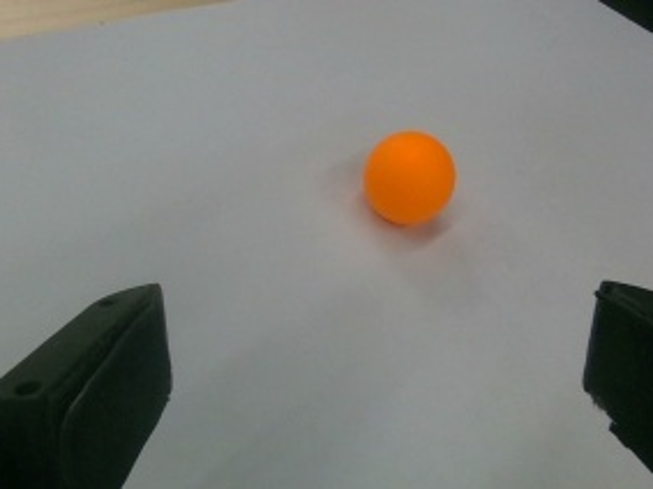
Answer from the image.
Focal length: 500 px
<question>Exceeds 1.7 cm in width: the orange ball?</question>
<answer>Yes</answer>
